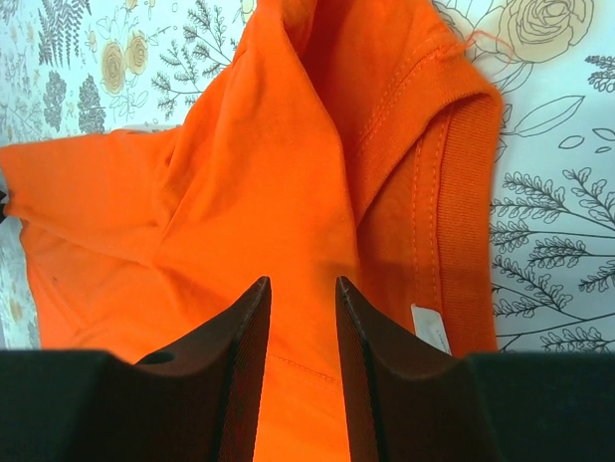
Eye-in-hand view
How much farther into the scene does pixel [178, 62] lie than pixel [599, 253]?
A: 0.13 m B: 0.45 m C: 0.85 m D: 0.24 m
A
what depth is pixel [12, 393] at
A: 0.06 m B: 0.03 m
B
Let me know the depth of pixel [93, 123].
A: 0.04 m B: 0.16 m C: 0.08 m D: 0.35 m
D
